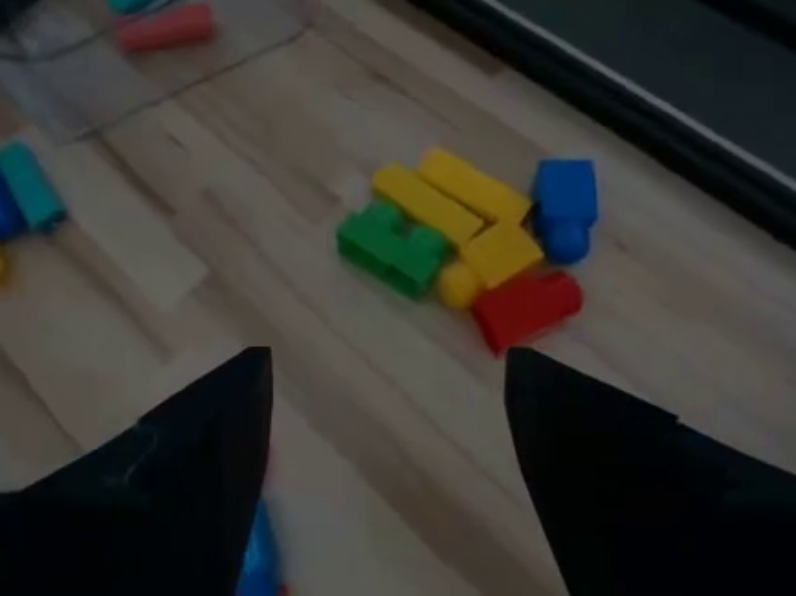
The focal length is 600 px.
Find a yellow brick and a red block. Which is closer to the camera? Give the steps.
Yellow brick: at (452, 175), depth ≈ 38.7 cm
Red block: at (534, 301), depth ≈ 33.6 cm
Compare the depths: 33.6 < 38.7
Answer: red block
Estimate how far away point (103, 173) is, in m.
0.440
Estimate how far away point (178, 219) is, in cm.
41.9
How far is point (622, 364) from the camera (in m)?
0.348
